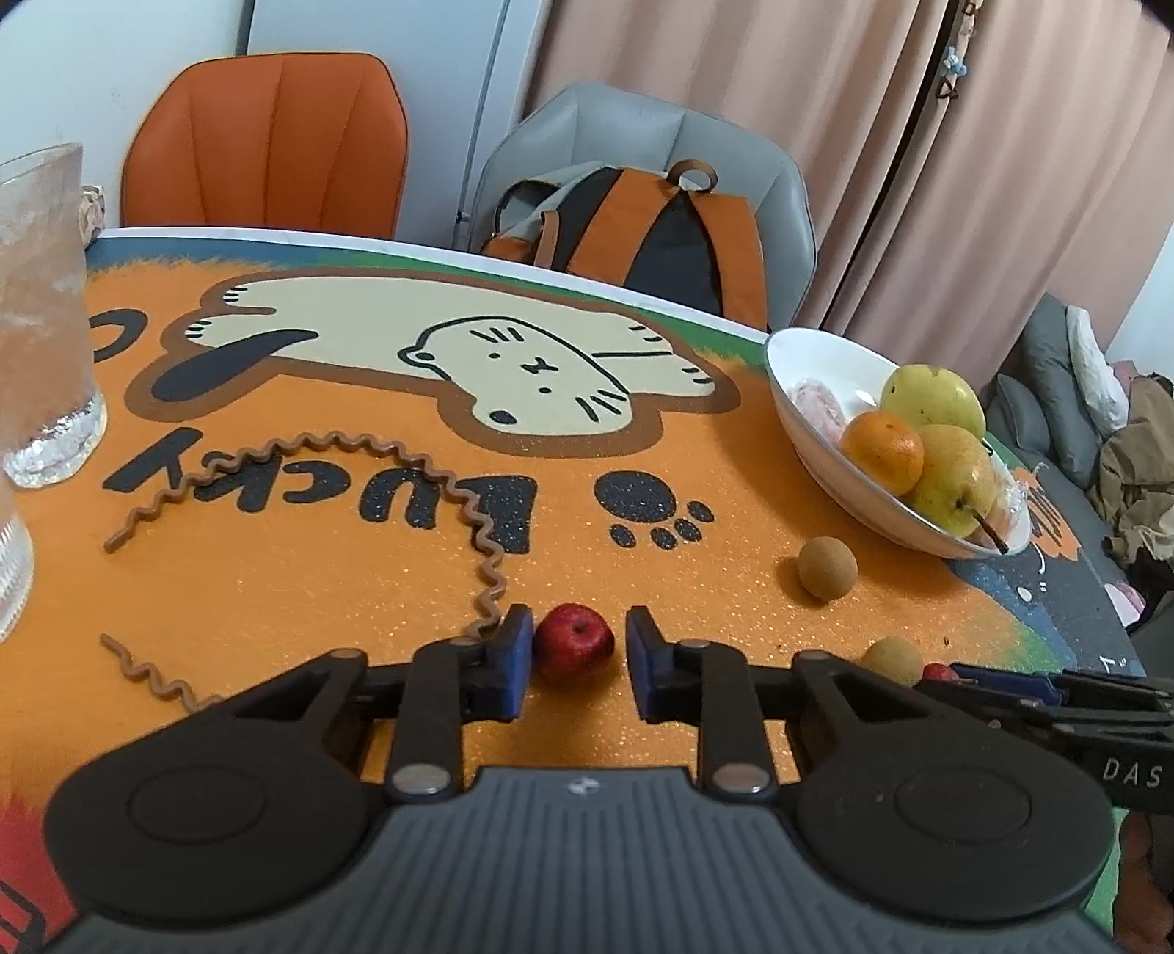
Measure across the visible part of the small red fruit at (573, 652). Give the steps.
Physical size: about 2.1 cm
Edge pixels: (548, 611), (588, 675)
Apparent size = sqrt((588 - 548)^2 + (675 - 611)^2) = 75 px
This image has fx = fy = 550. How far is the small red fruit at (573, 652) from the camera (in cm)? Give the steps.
Distance from the camera = focal length * physical size / apparent size = 550 * 2.1 / 75 = 15.4 cm
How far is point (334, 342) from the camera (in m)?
0.256
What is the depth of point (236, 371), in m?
0.221
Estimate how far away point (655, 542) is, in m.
0.213
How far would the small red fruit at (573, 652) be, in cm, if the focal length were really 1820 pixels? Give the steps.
Distance from the camera = focal length * physical size / apparent size = 1820 * 2.1 / 75 = 51.0 cm
